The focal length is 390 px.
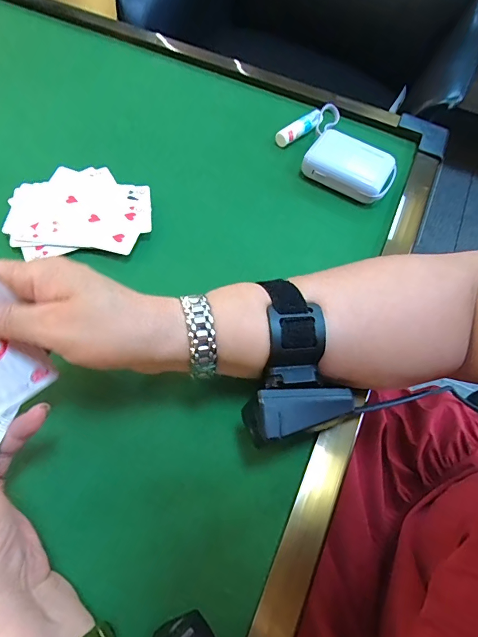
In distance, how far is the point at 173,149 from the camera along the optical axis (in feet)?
1.352

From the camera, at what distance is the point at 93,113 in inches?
17.02

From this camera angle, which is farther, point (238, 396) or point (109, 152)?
point (109, 152)

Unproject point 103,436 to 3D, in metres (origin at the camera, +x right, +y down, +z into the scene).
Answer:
(-0.096, 0.083, 0.276)

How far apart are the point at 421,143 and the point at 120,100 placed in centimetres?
35.2

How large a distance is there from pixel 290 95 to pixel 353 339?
0.366 meters

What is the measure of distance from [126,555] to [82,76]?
1.632ft

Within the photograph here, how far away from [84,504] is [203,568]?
8.6cm

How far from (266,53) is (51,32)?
2.549 ft

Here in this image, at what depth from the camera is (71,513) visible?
251 millimetres

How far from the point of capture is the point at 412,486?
40.4 cm

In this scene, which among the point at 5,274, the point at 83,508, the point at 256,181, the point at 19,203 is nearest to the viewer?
the point at 5,274

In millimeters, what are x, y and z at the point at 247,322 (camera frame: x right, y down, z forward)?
(5, 2, 238)

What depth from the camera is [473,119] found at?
132.2 centimetres

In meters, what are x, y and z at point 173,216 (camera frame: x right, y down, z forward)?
(-0.061, -0.096, 0.367)

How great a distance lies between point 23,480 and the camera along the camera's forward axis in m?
0.255

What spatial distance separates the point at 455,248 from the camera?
1.454m

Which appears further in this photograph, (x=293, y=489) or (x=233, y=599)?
(x=293, y=489)

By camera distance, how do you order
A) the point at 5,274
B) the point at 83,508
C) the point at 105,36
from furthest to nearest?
1. the point at 105,36
2. the point at 83,508
3. the point at 5,274

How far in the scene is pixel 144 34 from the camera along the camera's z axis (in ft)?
1.650

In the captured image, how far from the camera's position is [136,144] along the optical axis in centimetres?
41.8

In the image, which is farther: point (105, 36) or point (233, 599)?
point (105, 36)

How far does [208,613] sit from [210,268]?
0.252m
